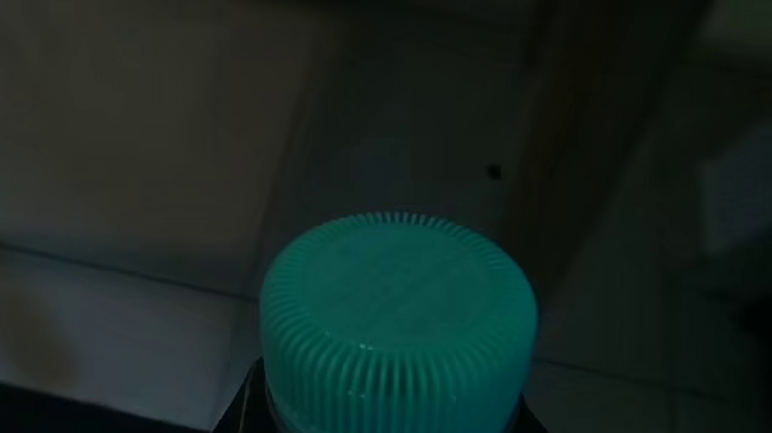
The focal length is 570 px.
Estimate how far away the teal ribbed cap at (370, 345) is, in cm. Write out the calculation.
Real size ≈ 3.0 cm
Edges: (263, 345), (532, 345)
Size in the image = 532 - 263 = 269 px
Depth = focal length × real size / size in the image = 570 × 3.0 / 269 = 6.4 cm
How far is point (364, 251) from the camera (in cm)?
7.1
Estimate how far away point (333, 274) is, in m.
0.069
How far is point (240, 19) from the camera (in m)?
0.786
